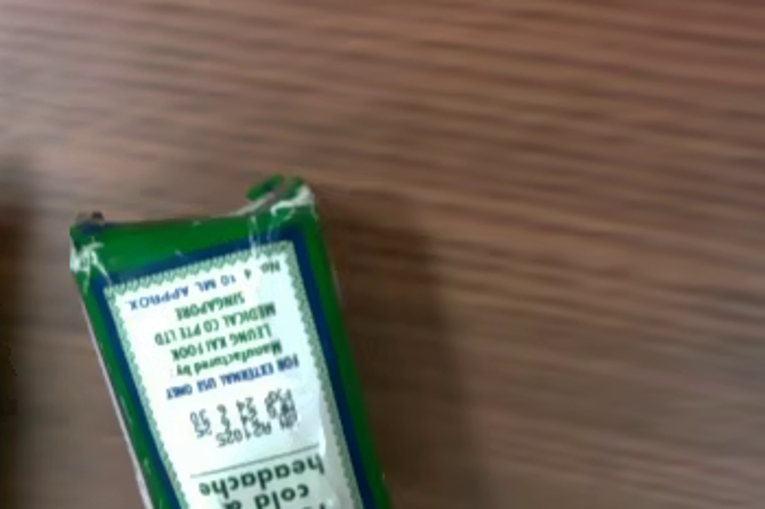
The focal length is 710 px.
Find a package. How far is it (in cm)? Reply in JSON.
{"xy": [210, 304], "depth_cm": 8.3}
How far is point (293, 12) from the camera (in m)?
0.106
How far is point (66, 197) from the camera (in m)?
0.114
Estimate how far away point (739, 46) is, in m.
0.102
